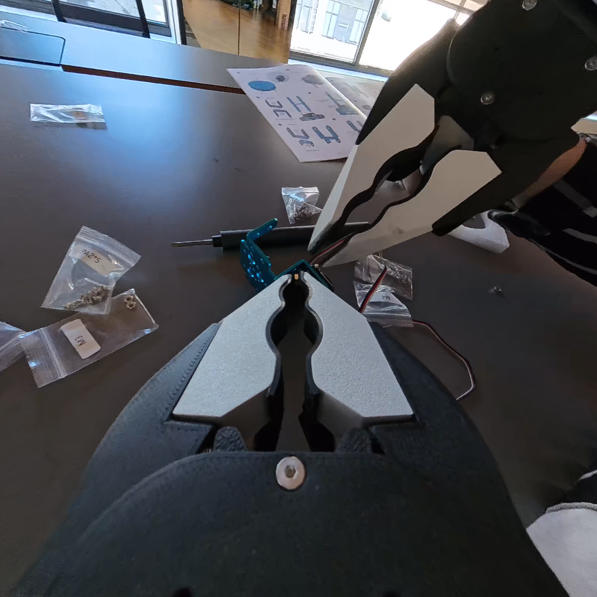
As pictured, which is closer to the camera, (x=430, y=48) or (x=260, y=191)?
(x=430, y=48)

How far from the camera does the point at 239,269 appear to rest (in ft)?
0.701

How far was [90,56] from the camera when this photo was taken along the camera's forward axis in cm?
35.6

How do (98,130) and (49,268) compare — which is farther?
(98,130)

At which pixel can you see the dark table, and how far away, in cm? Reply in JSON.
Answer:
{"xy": [161, 181], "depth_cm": 25.1}

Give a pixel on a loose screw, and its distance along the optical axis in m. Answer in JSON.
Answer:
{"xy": [497, 289], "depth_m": 0.275}

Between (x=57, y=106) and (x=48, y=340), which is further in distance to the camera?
(x=57, y=106)

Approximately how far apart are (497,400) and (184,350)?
237 mm

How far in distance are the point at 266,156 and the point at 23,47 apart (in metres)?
0.350

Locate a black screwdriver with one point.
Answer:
(234, 240)

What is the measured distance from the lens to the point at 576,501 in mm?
157

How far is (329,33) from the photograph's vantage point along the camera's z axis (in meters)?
2.906

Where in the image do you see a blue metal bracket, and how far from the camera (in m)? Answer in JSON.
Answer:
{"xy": [255, 258], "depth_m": 0.162}

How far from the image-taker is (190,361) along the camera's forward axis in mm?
80

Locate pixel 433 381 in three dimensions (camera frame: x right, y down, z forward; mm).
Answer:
(40, 24, 73)

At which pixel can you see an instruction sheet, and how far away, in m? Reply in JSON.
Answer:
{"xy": [300, 106], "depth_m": 0.413}

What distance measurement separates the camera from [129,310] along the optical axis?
17.3 centimetres

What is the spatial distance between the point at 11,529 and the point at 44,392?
58 mm

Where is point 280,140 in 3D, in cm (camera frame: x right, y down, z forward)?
(-2.5, -22.1, 35.0)

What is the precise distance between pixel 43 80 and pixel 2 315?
0.328 m

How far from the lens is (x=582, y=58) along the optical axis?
114 millimetres

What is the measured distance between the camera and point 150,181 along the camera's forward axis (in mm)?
247
